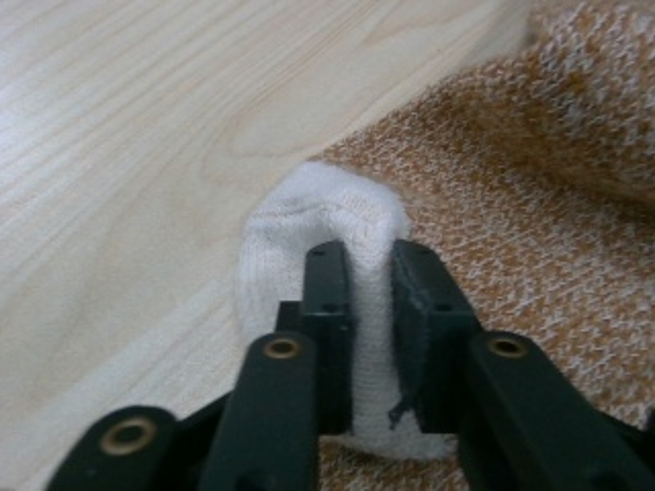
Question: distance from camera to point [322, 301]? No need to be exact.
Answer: Point [322, 301] has a depth from the camera of 3 inches.

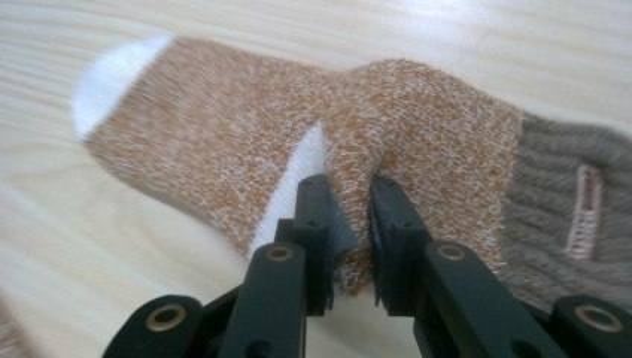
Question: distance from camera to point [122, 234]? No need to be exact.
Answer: Point [122, 234] has a depth from the camera of 7 inches.

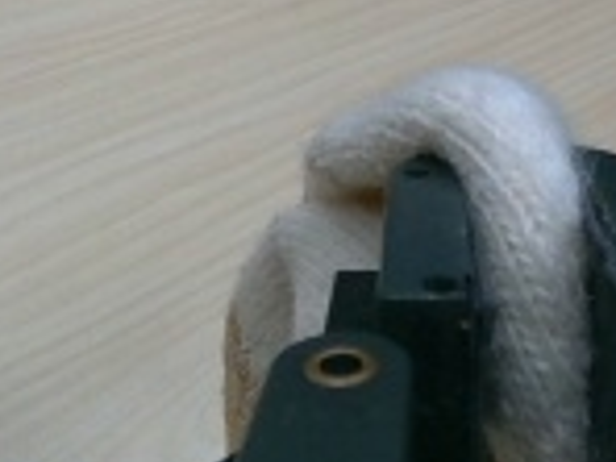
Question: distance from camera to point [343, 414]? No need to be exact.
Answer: Point [343, 414] has a depth from the camera of 3 inches.

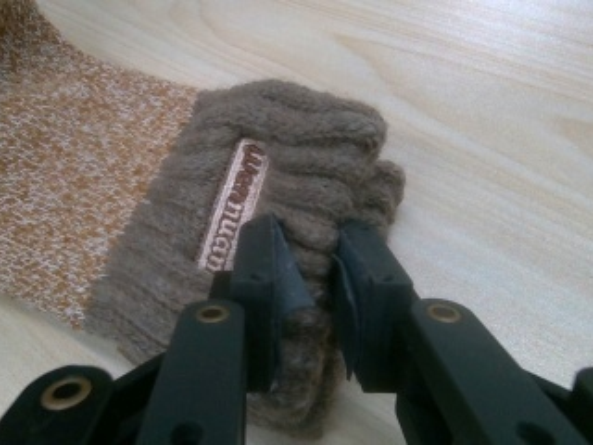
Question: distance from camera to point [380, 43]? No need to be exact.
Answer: Point [380, 43] has a depth from the camera of 6 inches.

